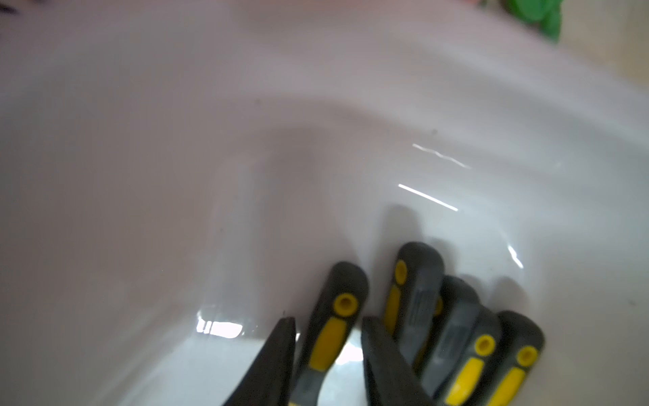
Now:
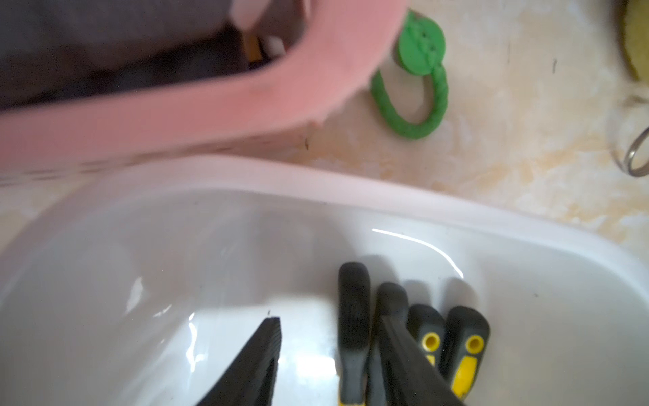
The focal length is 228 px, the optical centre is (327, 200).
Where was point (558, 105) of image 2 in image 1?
out of view
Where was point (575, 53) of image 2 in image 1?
out of view
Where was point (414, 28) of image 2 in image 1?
out of view
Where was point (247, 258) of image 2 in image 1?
[277, 206]
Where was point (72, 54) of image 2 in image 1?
moved
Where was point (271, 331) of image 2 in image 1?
on the gripper
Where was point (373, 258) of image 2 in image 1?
[423, 234]
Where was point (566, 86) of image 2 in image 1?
out of view
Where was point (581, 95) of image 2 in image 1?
out of view
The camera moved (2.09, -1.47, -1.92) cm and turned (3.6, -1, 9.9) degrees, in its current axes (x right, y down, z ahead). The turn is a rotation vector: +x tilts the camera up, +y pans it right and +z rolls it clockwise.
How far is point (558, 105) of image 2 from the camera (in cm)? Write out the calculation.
Match in image 1: out of view, so can't triangulate
Depth by eye ≈ 11.5 cm
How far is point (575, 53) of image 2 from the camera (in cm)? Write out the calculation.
Match in image 1: out of view, so can't triangulate
Depth by eye ≈ 11.3 cm
